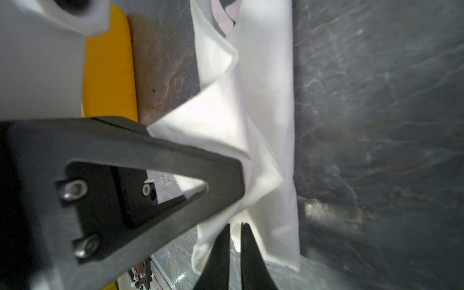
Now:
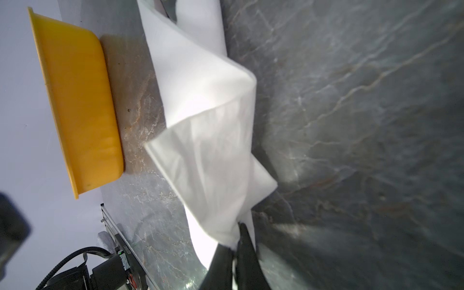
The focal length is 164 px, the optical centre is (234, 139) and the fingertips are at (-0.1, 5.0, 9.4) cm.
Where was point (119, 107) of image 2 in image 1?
[142, 88]
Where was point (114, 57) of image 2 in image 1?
[142, 35]
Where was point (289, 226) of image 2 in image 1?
[350, 214]
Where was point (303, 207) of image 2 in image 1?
[372, 194]
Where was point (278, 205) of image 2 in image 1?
[338, 191]
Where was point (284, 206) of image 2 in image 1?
[346, 192]
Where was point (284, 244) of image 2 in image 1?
[340, 234]
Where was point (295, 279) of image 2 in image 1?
[349, 272]
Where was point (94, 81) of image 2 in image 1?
[119, 59]
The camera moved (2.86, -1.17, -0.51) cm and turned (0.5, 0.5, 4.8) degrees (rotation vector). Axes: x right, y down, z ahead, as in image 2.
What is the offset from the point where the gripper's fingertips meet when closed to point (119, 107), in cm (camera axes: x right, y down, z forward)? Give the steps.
In image 1: (142, 88)
Lens distortion: small
Corrected for the turn = (142, 88) rotated by (-0.5, -0.5, -4.8) degrees = (136, 97)
Disparity in x = 136 - 119 = 17 px
Pixels from centre = 136 - 234 = -98 px
Depth = (focal length * move right - pixels from centre * move ahead) / disparity = (164 * 2.86 - (-98) * (-0.51)) / 17 = (469.04 - 49.98) / 17 = 419.06 / 17 = 24.7 cm
Right of the camera: about -17.5 cm
Down from the camera: about -4.5 cm
Offset = (right, down, depth) - fingertips = (-17.5, -4.5, 24.7) - (-0.1, 5.0, 9.4) = (-17.4, -9.5, 15.3) cm
Between the fingers? no
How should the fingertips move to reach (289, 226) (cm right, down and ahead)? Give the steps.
In image 1: (350, 214)
Lens distortion: small
Corrected for the turn = (350, 214) rotated by (-0.5, -0.5, -4.8) degrees = (354, 205)
Disparity in x = 354 - 289 = 65 px
Pixels from centre = 354 - 234 = 120 px
Depth = (focal length * move right - pixels from centre * move ahead) / disparity = (164 * 2.86 - 120 * (-0.51)) / 65 = (469.04 - (-61.2)) / 65 = 530.24 / 65 = 8.2 cm
Right of the camera: about 2.8 cm
Down from the camera: about 4.1 cm
Offset = (right, down, depth) - fingertips = (2.8, 4.1, 8.2) - (-0.1, 5.0, 9.4) = (2.9, -0.9, -1.2) cm
Between the fingers? maybe
